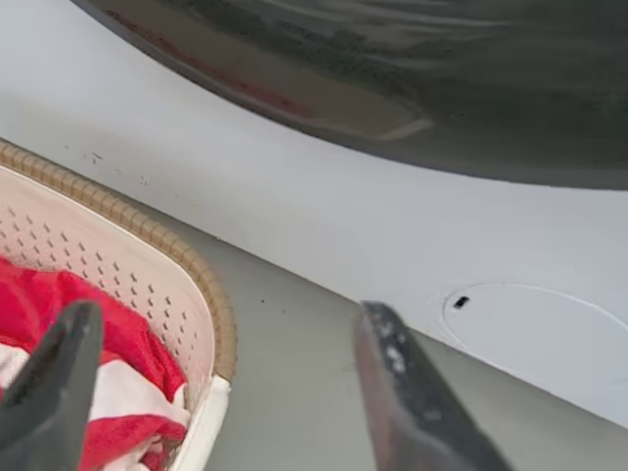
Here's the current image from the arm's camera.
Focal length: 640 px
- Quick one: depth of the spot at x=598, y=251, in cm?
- 33.7 cm.
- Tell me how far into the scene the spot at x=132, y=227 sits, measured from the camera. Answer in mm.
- 345 mm.
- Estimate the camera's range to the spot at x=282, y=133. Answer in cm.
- 35.1 cm.
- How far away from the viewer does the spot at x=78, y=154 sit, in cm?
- 44.8 cm.
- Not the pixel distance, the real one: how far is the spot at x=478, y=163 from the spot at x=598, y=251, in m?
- 0.125 m.
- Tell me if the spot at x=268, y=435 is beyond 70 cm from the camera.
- Nope.
